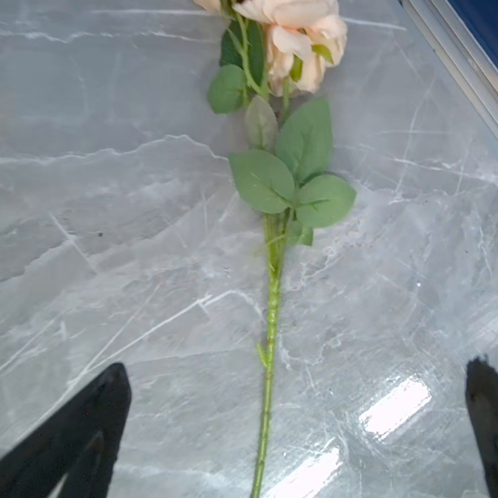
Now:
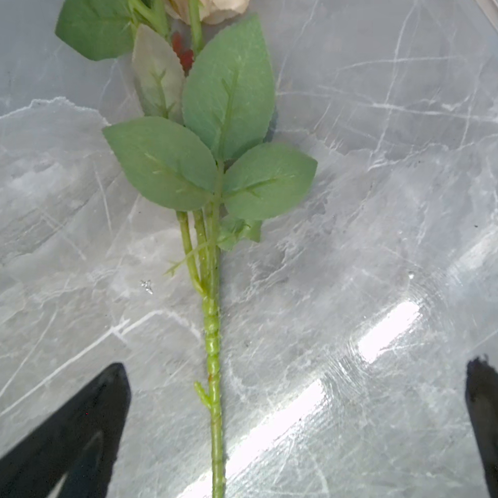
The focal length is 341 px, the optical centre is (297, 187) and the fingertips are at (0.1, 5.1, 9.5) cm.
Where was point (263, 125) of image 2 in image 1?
[324, 164]
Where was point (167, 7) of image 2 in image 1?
[266, 85]
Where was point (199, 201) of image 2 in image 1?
[280, 206]
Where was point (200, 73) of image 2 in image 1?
[289, 127]
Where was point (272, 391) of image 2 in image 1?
[311, 363]
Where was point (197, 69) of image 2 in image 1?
[288, 124]
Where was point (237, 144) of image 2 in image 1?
[307, 173]
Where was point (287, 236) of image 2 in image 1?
[330, 245]
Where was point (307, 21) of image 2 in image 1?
[353, 102]
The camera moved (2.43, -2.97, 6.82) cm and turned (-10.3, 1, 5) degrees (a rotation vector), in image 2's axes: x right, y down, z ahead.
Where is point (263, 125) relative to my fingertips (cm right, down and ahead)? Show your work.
Match in image 1: (324, 164)
Lens distortion: small
Corrected for the turn = (324, 164) rotated by (10.3, -1, -5) degrees = (314, 99)
Parallax in x = 314 − 263 = 51 px
Pixels from centre = 314 − 297 = 17 px
Depth = (focal length × move right − pixels from centre × move ahead) / parallax = (341 × 2.43 − 17 × 6.82) / 51 = (828.63 − 115.94) / 51 = 712.69 / 51 = 14.0 cm
Right of the camera = (x − centre x) × depth / focal length = (263 − 297) × 14.0 / 341 = -1.4 cm
Down from the camera = (y − centre y) × depth / focal length = (125 − 187) × 14.0 / 341 = -2.5 cm
Offset = (right, down, depth) − fingertips = (-1.4, -2.5, 14.0) − (0.1, 5.1, 9.5) = (-1.5, -7.6, 4.5) cm
Between the fingers? no
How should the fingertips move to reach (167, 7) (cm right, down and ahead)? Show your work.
Match in image 1: (266, 85)
Lens distortion: small
Corrected for the turn = (266, 85) rotated by (10.3, -1, -5) degrees = (245, 17)
Parallax in x = 245 − 167 = 78 px
Pixels from centre = 245 − 297 = -52 px
Depth = (focal length × move right − pixels from centre × move ahead) / parallax = (341 × 2.43 − (-52) × 6.82) / 78 = (828.63 − (-354.64)) / 78 = 1183.27 / 78 = 15.2 cm
Right of the camera ≈ -5.7 cm
Down from the camera ≈ -7.4 cm
Offset = (right, down, depth) − fingertips = (-5.7, -7.4, 15.2) − (0.1, 5.1, 9.5) = (-5.8, -12.5, 5.7) cm
Between the fingers? no
